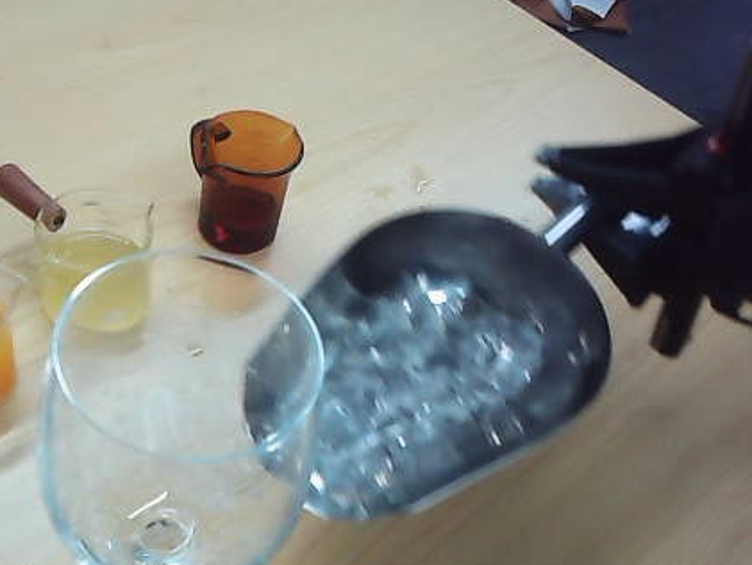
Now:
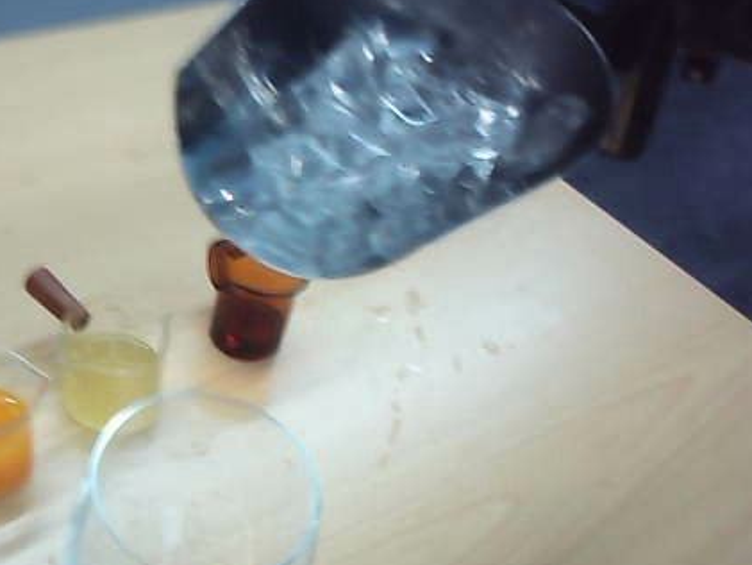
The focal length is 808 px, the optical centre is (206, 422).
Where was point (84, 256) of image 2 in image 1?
[57, 153]
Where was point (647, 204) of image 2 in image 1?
[657, 80]
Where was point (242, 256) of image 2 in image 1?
[227, 135]
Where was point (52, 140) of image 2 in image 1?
[14, 30]
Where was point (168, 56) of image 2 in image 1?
out of view
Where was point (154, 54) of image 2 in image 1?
out of view
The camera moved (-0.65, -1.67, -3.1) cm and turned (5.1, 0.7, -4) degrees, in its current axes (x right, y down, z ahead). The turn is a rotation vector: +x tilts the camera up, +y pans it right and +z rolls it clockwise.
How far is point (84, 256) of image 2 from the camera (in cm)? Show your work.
Match in image 1: (57, 153)
Lens distortion: small
Corrected for the turn = (57, 153) rotated by (-5.1, -0.7, 4) degrees = (67, 221)
Disparity in y = 221 − 256 = -35 px
Pixels from centre = 221 − 422 = -201 px
Depth = (focal length × move down − pixels from centre × move ahead) ÷ disparity = (808 × (-1.67) − (-201) × (-3.1)) ÷ (-35) = (-1349.36 − 623.1) ÷ (-35) = -1972.46 ÷ (-35) = 56.4 cm
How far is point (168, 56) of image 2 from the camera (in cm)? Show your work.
Match in image 1: out of view, so can't triangulate
Estimated depth ≈ 76.2 cm
